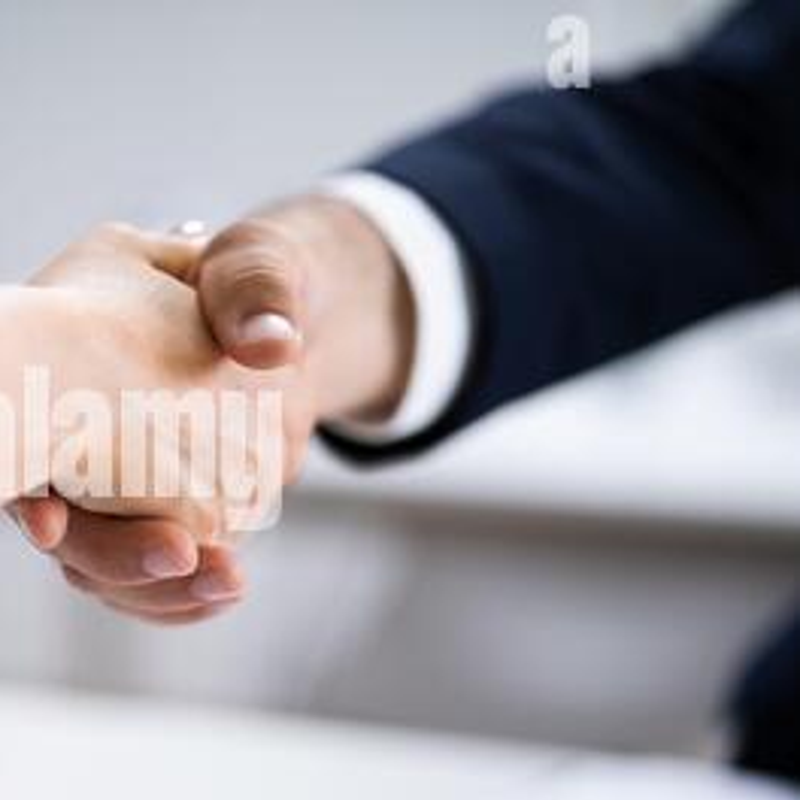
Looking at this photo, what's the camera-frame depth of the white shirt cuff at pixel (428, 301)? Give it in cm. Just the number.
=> 104.0
